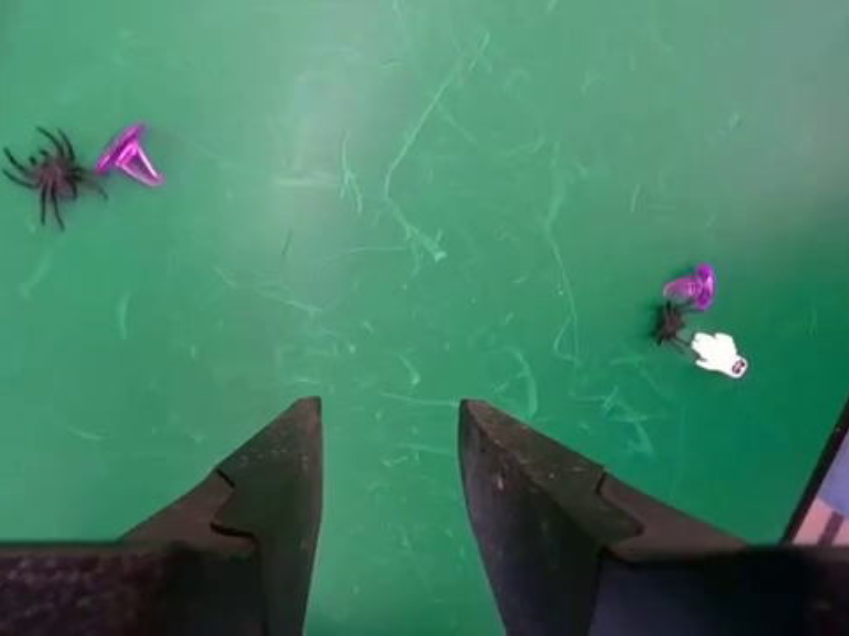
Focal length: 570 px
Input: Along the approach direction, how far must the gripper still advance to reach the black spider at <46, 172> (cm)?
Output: Approximately 11.5 centimetres.
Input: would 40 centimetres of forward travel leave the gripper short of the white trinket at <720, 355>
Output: No
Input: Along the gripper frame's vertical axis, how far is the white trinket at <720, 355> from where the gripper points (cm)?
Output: Shift 6.8 centimetres down.
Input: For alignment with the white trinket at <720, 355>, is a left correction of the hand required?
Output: No
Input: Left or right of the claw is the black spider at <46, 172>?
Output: Going by the photo, left.
